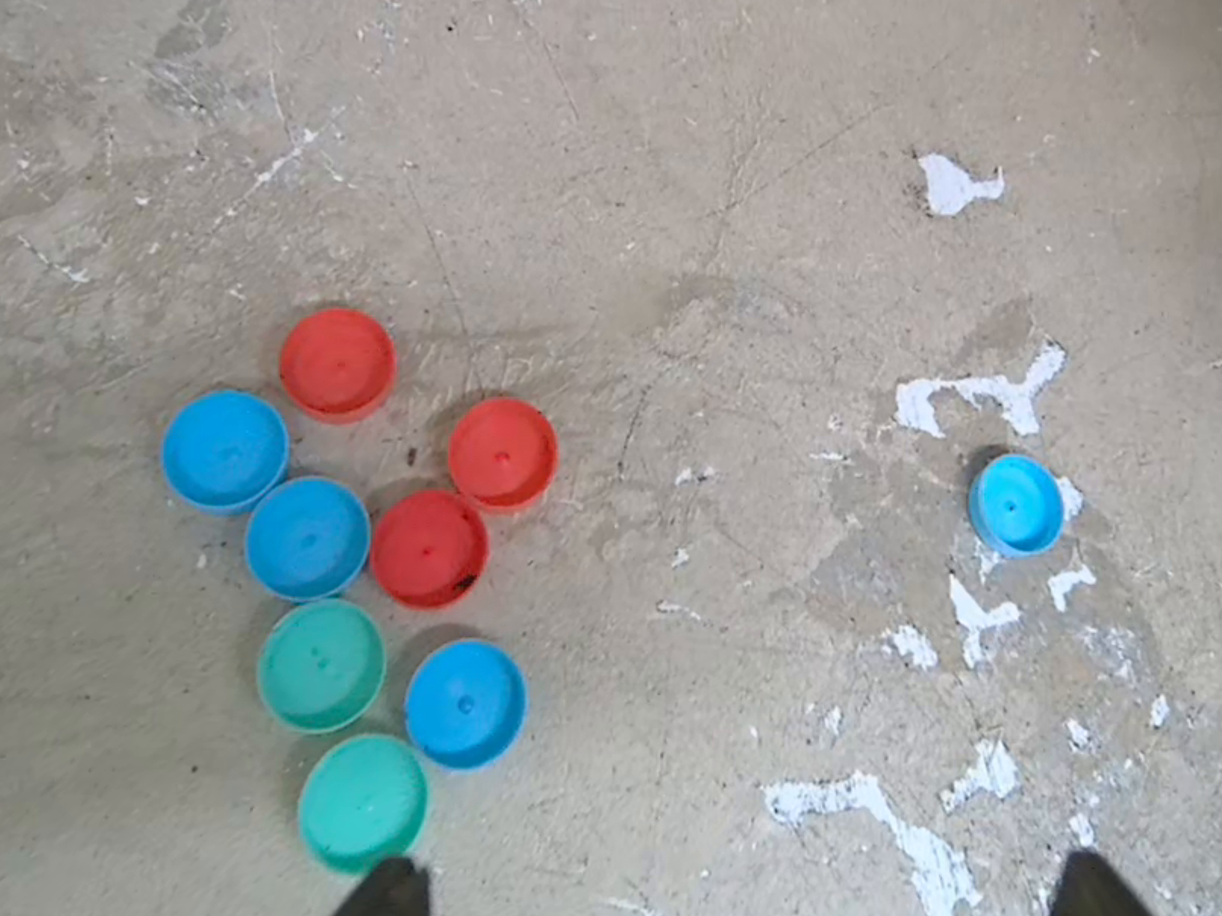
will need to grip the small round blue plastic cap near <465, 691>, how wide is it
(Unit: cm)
The true width of the small round blue plastic cap near <465, 691> is 2.6 cm.
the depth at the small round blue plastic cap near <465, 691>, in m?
The depth of the small round blue plastic cap near <465, 691> is 0.230 m.
